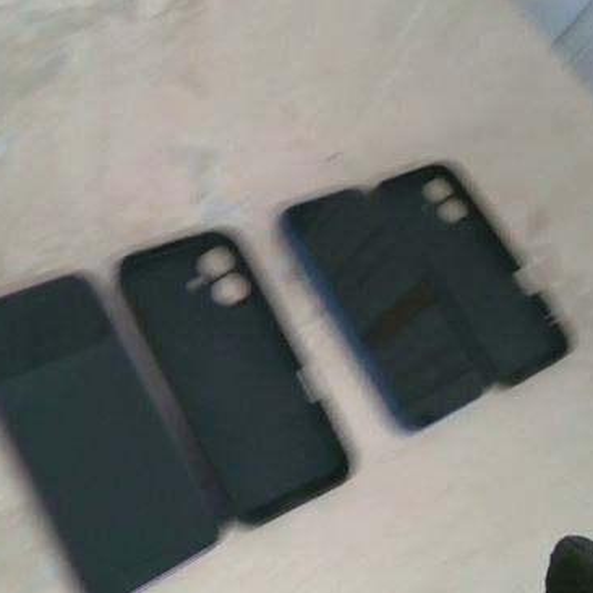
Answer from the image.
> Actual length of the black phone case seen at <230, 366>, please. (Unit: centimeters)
15.0cm
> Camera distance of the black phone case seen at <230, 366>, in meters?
0.321m
